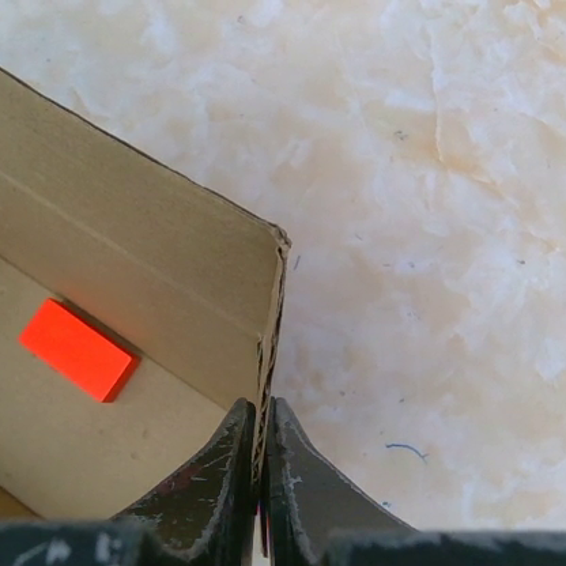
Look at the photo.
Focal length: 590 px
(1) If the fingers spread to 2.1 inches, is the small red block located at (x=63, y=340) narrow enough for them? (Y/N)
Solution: Y
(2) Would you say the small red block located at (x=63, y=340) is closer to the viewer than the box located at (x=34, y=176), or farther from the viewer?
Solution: Farther
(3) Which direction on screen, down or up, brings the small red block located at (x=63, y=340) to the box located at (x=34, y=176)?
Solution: Up
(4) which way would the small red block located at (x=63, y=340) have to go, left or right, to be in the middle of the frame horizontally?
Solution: Right
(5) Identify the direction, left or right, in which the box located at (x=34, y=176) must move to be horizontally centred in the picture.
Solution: Right
